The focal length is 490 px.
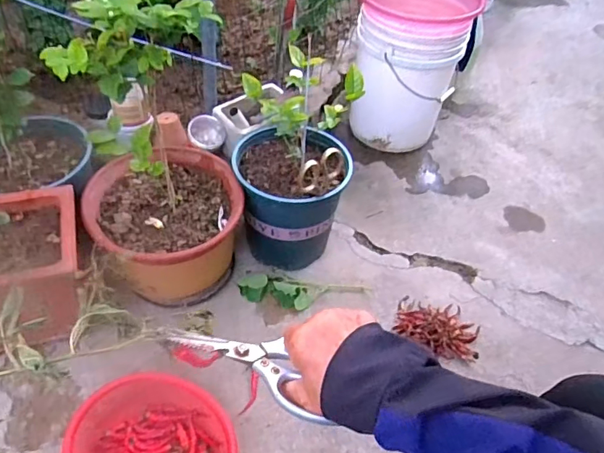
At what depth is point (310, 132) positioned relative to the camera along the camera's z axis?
1099mm

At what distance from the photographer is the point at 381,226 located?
4.381ft

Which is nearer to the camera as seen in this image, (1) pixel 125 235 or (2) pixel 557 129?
(1) pixel 125 235

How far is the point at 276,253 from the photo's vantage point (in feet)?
3.93

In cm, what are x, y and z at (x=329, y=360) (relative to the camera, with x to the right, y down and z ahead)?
(2.2, 10.7, 39.5)

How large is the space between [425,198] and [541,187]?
403 mm

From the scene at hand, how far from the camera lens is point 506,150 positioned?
5.482 ft

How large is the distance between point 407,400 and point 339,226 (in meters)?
0.97

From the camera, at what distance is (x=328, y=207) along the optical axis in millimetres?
1102

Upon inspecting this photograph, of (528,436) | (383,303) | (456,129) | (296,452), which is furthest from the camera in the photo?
(456,129)

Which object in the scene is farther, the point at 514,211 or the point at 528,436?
the point at 514,211

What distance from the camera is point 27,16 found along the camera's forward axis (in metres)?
1.34

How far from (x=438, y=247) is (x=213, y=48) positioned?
758mm

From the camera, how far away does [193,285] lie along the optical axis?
1075 millimetres

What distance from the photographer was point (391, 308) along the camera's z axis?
1149mm

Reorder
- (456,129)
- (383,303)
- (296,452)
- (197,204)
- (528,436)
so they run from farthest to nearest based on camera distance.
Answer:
1. (456,129)
2. (383,303)
3. (197,204)
4. (296,452)
5. (528,436)

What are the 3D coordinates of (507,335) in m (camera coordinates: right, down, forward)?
(0.472, 0.251, 1.134)

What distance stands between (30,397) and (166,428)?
29.7 cm

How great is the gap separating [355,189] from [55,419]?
3.035ft

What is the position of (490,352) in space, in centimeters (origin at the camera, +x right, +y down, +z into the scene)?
(41.9, 28.0, 109.5)

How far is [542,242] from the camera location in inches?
54.27

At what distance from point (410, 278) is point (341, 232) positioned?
213 mm

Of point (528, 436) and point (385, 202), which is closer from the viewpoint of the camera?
point (528, 436)
